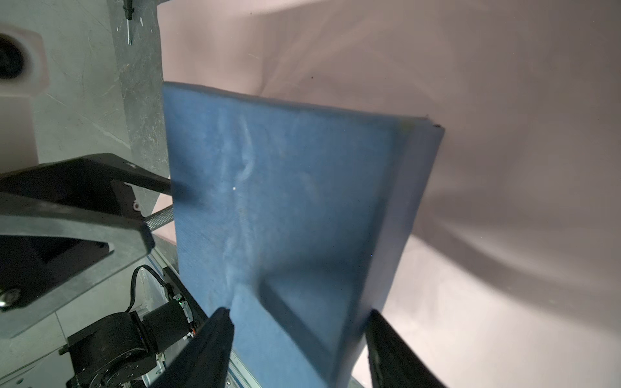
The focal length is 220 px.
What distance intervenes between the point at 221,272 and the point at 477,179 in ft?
0.443

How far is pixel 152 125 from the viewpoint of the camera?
340 mm

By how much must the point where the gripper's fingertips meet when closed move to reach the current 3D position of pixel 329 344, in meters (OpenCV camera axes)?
(0.013, 0.000, -0.016)

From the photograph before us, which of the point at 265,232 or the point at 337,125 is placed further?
the point at 265,232

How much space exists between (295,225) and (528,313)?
0.113 metres

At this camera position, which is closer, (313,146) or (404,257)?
(313,146)

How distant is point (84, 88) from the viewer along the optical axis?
43.2cm

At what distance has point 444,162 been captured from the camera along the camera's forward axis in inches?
4.15

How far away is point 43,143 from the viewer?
1.362 feet

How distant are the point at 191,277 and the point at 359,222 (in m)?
0.128

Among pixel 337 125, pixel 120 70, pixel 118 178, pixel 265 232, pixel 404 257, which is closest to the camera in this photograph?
pixel 337 125

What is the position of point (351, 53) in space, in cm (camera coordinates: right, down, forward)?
(3.0, -7.4, 12.3)

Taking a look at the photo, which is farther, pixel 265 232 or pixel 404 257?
pixel 404 257

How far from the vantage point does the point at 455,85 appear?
97mm

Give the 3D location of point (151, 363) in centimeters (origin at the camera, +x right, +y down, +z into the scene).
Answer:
(-21.4, 23.3, 31.8)

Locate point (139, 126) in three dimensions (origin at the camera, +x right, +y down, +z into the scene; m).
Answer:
(-0.274, -0.111, 0.380)

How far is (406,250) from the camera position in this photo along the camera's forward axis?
0.127 meters

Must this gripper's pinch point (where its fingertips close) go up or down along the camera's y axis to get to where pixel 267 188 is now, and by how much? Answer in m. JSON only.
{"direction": "up", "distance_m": 0.052}

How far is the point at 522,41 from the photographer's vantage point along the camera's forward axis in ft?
0.269

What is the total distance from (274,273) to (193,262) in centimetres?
7.6

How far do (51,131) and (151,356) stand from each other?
1.428ft

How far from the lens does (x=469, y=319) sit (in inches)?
4.44

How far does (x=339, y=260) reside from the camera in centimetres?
7.1

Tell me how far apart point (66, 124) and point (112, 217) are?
51.1 cm

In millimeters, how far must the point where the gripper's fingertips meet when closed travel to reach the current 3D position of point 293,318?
7

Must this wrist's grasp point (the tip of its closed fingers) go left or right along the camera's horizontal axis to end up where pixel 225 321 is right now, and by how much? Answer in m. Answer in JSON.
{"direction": "left", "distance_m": 0.028}

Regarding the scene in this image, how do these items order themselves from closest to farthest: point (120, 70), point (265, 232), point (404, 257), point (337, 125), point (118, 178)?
1. point (337, 125)
2. point (265, 232)
3. point (404, 257)
4. point (118, 178)
5. point (120, 70)
